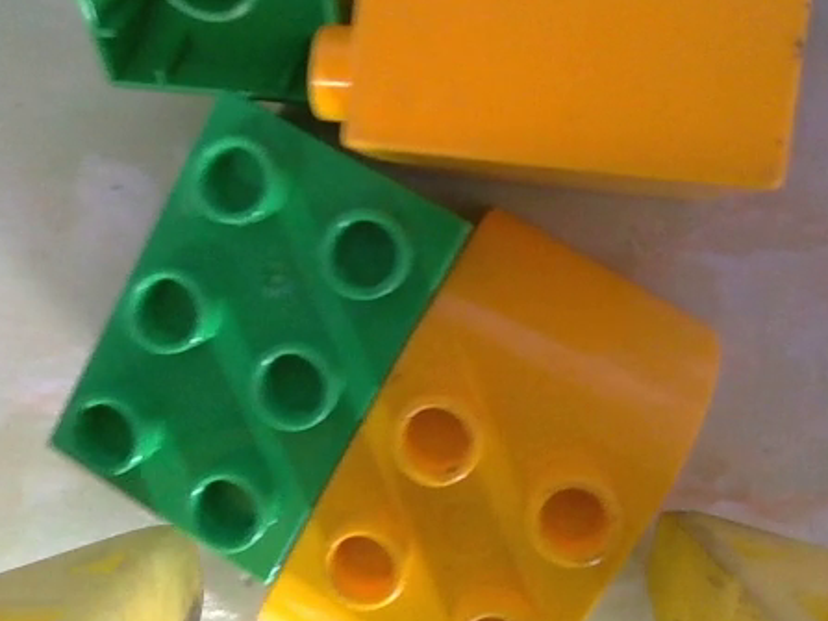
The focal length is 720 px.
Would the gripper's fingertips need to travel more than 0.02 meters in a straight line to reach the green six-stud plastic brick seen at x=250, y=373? Yes
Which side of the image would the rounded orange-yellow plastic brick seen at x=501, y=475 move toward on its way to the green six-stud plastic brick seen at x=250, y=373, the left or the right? Left
